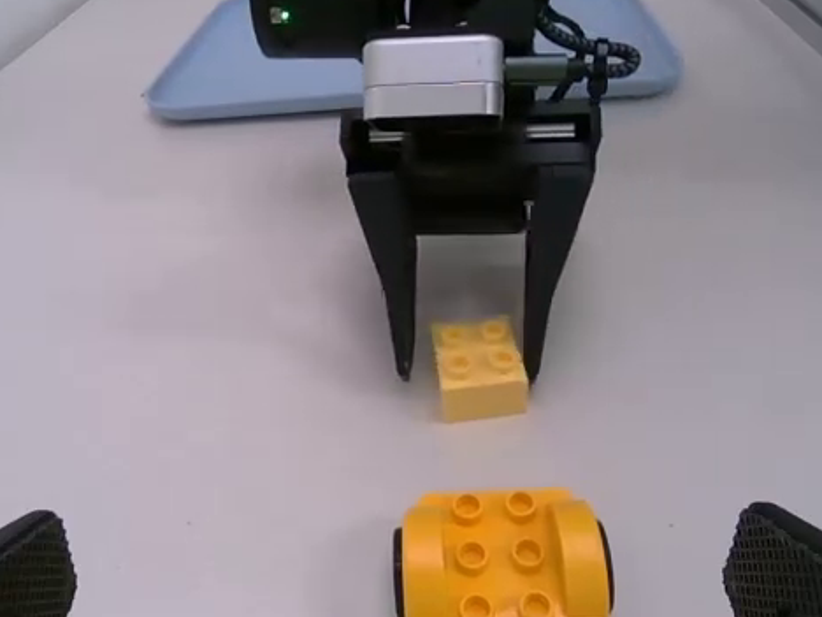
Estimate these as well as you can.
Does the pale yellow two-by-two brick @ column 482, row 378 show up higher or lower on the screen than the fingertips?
higher
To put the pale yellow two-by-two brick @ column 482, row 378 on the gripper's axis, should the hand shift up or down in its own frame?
down
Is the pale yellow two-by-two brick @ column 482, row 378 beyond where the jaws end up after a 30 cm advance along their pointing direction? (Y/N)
N
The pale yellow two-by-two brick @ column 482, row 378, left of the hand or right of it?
right
